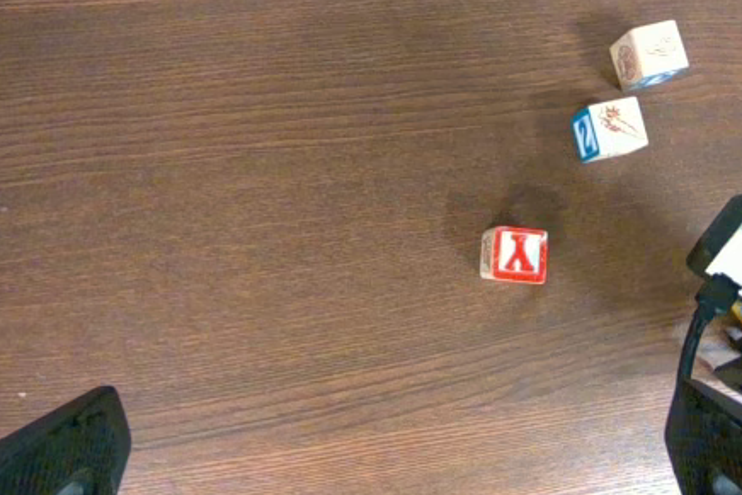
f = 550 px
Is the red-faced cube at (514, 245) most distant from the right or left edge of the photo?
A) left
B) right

A

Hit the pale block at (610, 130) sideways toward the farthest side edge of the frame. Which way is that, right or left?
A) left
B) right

A

